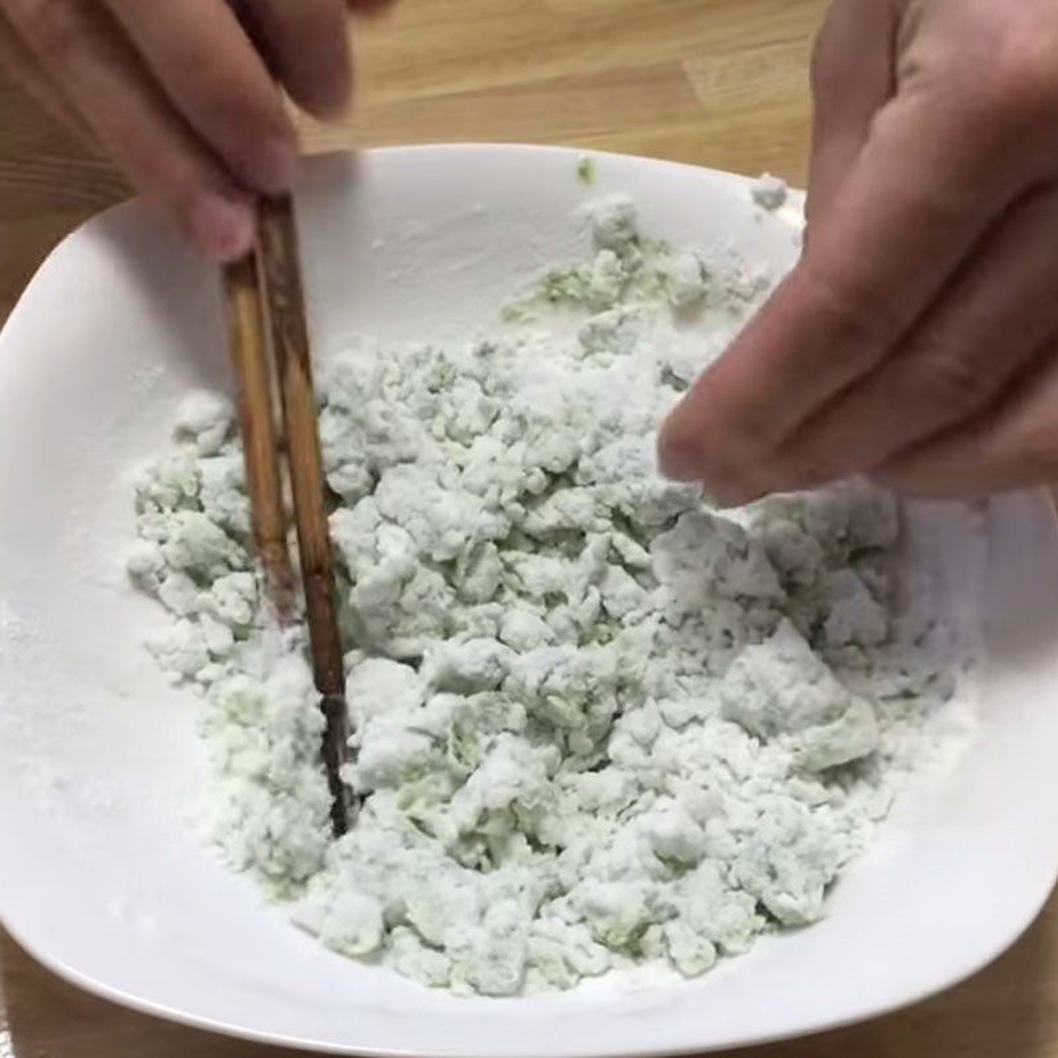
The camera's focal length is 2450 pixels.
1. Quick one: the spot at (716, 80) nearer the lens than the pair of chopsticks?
Nope.
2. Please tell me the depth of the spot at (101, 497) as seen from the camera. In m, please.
0.538
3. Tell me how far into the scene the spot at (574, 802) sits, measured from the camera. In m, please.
0.514
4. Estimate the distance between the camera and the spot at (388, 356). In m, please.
0.569
